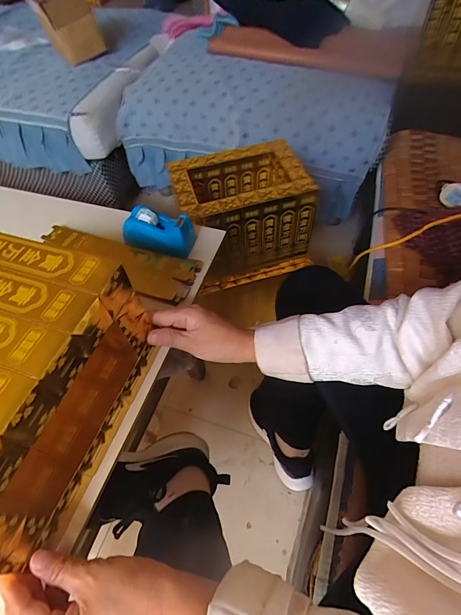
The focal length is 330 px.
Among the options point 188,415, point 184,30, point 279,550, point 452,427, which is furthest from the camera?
point 184,30

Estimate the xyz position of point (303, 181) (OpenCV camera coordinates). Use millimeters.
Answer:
(163, -281, 744)

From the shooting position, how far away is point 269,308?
1.026 m

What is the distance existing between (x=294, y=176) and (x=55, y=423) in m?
0.674

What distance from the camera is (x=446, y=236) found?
0.751m

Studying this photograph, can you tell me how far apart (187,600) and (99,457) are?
16.5 cm

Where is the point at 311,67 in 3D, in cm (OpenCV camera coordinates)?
(25.3, -74.5, 103.8)

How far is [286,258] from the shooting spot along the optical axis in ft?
2.900

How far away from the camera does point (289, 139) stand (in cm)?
105.4

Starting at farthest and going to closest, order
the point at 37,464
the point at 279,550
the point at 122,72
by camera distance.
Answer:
the point at 122,72 → the point at 279,550 → the point at 37,464

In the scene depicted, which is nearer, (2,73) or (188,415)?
(188,415)

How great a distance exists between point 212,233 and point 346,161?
667mm

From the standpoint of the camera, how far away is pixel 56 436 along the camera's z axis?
0.361m

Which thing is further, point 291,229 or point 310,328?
point 291,229

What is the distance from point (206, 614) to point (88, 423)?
0.679 ft

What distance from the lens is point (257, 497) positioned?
2.674 ft

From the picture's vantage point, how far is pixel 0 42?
127.3cm

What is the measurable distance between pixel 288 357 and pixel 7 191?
0.683m

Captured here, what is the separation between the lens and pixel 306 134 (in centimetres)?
103.1

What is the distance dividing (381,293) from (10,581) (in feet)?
2.491

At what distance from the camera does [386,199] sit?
908mm

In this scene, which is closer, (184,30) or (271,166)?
(271,166)

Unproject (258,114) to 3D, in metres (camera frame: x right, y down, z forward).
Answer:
(0.087, -0.603, 1.042)
